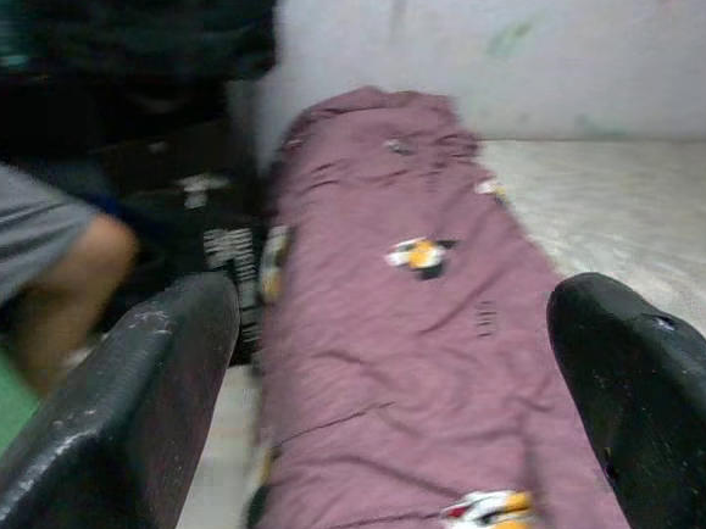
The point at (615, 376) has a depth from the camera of 8 cm.
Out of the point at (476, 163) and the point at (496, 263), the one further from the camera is the point at (476, 163).
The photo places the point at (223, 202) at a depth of 109 cm.
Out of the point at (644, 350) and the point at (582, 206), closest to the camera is the point at (644, 350).
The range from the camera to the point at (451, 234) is 86 cm.
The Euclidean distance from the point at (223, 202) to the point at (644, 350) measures 108 cm.
